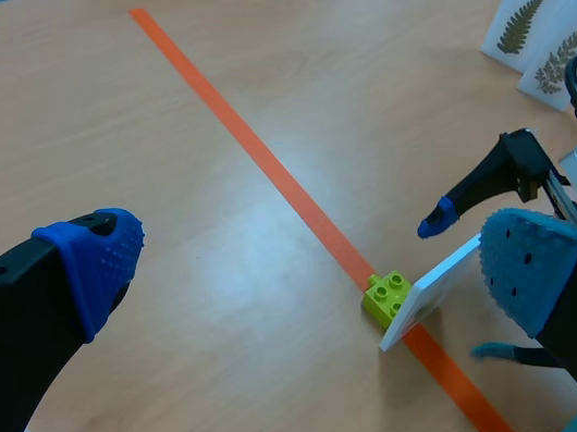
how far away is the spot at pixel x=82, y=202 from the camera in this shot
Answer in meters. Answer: 0.349 m
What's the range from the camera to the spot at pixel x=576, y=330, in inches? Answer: 3.4 in
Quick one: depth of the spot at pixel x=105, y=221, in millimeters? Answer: 96 mm
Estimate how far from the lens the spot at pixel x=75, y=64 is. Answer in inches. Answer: 17.3 in
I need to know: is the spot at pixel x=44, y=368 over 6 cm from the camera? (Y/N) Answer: Y
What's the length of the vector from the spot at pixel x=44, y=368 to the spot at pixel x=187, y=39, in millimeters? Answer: 460 mm
